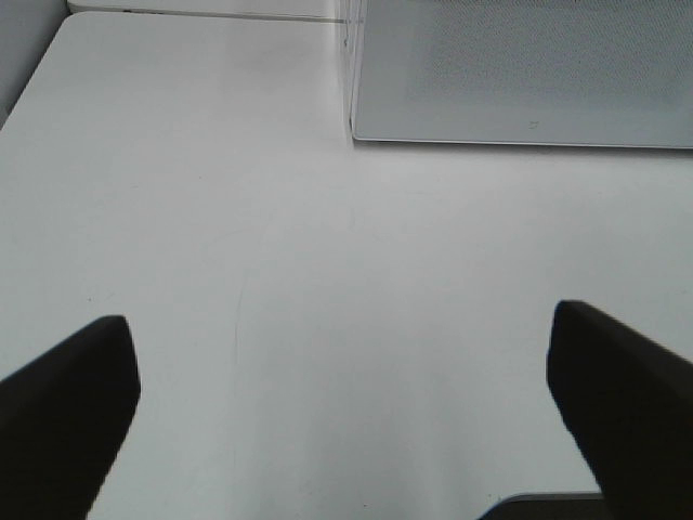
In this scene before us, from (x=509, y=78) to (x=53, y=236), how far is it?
415 mm

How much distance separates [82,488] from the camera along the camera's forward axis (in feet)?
0.32

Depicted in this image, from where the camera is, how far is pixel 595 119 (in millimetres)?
518

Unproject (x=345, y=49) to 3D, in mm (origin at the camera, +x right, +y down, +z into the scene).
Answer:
(2, -205, 588)

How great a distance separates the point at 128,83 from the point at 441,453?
1.592 feet

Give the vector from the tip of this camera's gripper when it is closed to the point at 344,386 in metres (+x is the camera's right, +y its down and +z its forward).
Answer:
(0.000, 0.073, 0.255)

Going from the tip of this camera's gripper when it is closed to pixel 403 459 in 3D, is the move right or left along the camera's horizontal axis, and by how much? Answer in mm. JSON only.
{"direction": "right", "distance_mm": 38}

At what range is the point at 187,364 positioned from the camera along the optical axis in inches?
14.95

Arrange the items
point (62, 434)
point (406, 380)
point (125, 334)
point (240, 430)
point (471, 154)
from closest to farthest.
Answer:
1. point (62, 434)
2. point (125, 334)
3. point (240, 430)
4. point (406, 380)
5. point (471, 154)

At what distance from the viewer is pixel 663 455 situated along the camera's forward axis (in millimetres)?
87

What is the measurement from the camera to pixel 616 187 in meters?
0.52

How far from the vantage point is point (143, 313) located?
1.324 feet

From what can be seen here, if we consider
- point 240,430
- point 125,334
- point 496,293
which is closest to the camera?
point 125,334

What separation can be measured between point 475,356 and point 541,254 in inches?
4.85

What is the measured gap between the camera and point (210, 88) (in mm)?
586

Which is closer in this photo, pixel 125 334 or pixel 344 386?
pixel 125 334

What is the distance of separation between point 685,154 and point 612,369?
562 millimetres

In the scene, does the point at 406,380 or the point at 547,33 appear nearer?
the point at 406,380

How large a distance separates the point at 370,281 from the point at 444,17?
22.2 centimetres

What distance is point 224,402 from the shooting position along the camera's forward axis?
1.193 feet

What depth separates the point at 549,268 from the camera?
17.86 inches

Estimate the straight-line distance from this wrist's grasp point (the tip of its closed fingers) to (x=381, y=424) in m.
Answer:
0.26

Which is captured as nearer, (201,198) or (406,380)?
(406,380)

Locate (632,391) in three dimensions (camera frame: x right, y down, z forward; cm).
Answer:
(5.0, 2.7, 9.4)

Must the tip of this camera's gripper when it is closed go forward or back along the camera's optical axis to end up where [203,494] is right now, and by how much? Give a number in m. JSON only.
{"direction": "forward", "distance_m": 0.206}

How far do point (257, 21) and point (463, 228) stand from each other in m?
0.40

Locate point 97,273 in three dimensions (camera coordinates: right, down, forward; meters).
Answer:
(-0.194, 0.029, 0.425)
